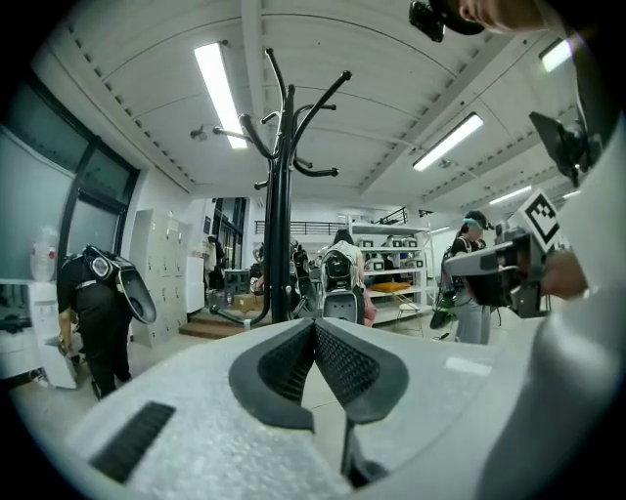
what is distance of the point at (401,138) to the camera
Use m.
~1.734 m.
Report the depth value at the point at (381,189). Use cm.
~332.1 cm.
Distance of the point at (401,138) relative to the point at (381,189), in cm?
~164.6 cm.
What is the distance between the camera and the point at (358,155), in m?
~2.247 m.
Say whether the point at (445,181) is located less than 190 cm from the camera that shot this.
No.
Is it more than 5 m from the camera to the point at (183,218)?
No.
